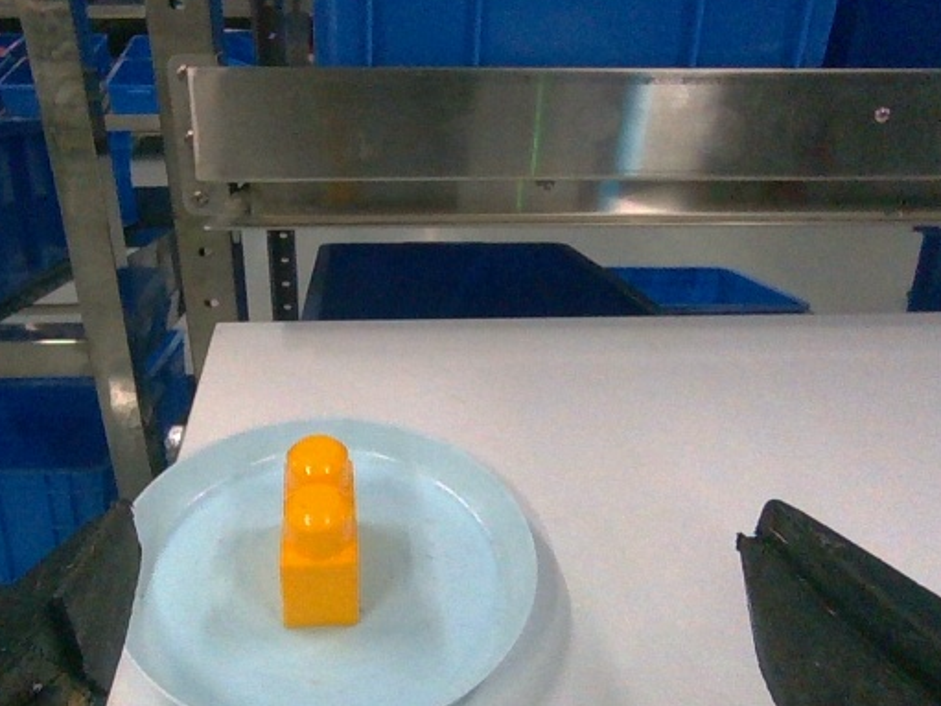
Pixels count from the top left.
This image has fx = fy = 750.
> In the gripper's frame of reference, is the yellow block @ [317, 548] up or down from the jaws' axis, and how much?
Down by 13.4 centimeters
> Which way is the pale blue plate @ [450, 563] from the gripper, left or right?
Right
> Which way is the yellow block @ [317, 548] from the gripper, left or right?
Left
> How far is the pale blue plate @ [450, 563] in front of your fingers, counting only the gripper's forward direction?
~16.8 centimeters
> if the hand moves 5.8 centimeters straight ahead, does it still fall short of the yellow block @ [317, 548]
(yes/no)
Yes
